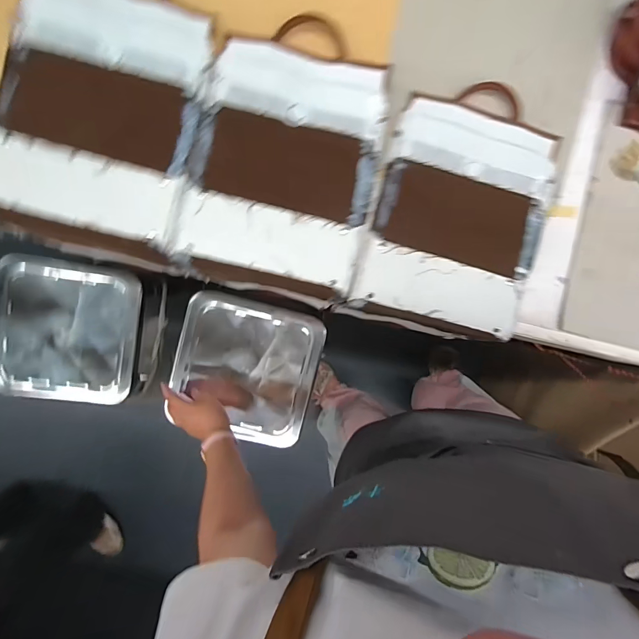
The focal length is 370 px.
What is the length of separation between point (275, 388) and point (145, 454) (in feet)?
3.518

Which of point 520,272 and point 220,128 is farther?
point 520,272

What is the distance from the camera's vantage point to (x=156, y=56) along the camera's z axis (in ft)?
1.613

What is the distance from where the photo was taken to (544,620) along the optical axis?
18.4 centimetres

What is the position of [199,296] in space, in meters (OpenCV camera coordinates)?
(-0.242, -0.046, 0.740)

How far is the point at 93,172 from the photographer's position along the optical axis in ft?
1.604

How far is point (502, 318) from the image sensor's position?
550mm

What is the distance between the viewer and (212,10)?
0.523m

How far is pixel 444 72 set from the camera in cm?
54.4

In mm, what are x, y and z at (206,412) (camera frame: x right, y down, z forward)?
(-199, 163, 647)

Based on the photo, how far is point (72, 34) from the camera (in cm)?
46.9

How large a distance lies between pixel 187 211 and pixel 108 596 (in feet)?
5.439

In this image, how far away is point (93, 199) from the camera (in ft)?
1.596

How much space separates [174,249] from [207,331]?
0.284m

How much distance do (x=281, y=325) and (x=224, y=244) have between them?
29.1 cm

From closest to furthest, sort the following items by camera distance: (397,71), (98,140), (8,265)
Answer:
(98,140) < (397,71) < (8,265)

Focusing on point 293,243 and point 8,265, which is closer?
point 293,243

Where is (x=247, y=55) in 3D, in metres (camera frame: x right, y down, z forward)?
(-0.097, -0.353, 0.492)

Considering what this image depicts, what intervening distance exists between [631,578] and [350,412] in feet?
2.296

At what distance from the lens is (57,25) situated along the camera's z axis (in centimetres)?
46.3

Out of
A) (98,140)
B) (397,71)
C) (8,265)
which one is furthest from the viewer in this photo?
(8,265)

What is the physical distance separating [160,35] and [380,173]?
0.343 m

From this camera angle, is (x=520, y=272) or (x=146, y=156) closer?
(x=146, y=156)
